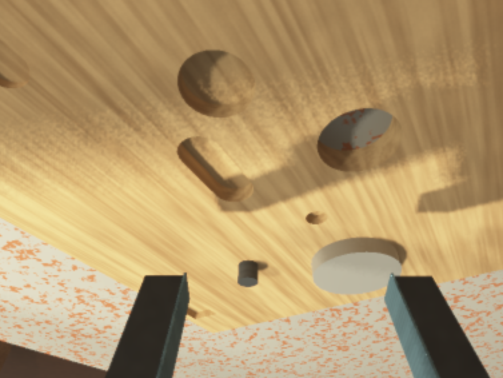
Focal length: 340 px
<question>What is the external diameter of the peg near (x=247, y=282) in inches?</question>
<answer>0.4 inches.</answer>
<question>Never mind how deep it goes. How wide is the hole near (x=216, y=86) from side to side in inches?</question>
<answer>0.9 inches.</answer>
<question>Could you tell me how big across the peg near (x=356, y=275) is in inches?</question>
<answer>1.7 inches.</answer>
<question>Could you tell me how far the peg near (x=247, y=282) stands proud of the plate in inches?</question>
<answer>0.4 inches.</answer>
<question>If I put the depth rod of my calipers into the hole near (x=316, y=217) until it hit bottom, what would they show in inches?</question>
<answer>0.2 inches.</answer>
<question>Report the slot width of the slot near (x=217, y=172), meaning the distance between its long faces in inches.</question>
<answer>0.6 inches.</answer>
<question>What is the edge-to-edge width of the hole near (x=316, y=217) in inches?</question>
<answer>0.4 inches.</answer>
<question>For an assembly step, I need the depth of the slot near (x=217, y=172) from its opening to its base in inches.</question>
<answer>0.3 inches.</answer>
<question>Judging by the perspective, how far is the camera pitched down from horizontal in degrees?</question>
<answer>41 deg.</answer>
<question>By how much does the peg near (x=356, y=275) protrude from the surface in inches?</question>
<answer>0.3 inches.</answer>
